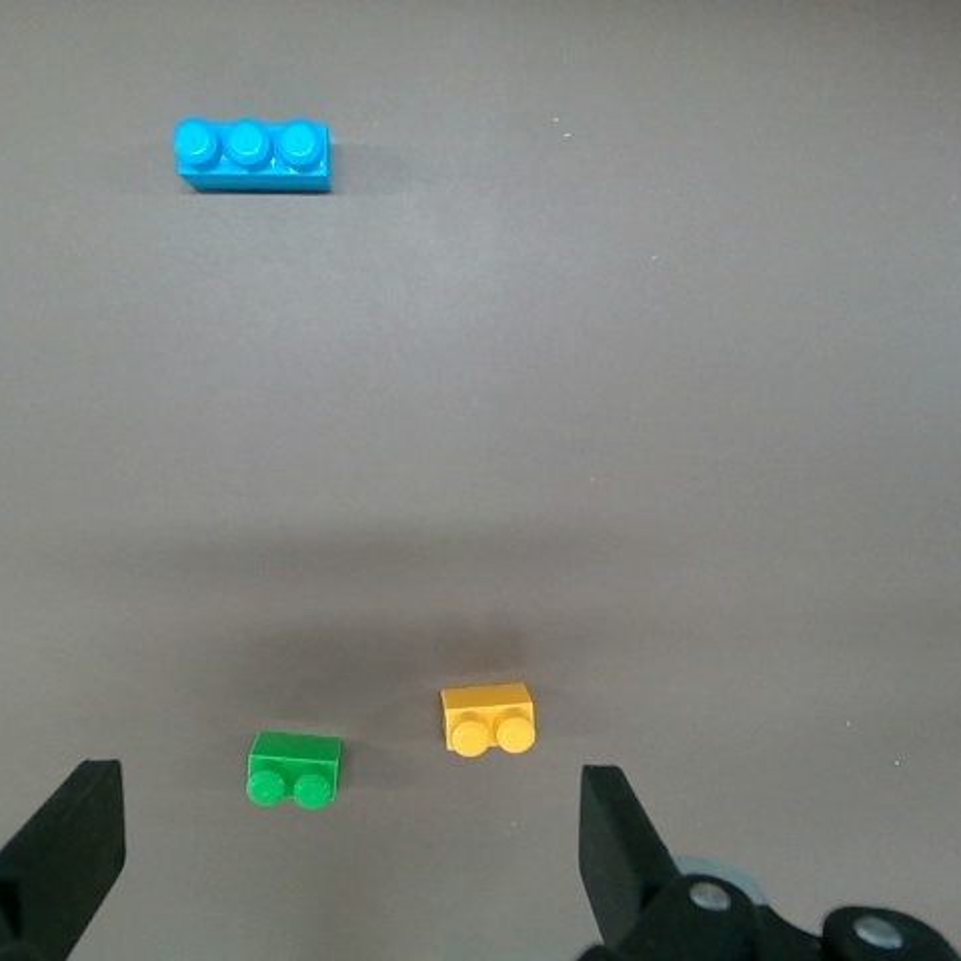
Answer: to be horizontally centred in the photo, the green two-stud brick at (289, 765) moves right.
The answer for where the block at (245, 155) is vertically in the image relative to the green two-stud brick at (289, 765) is up.
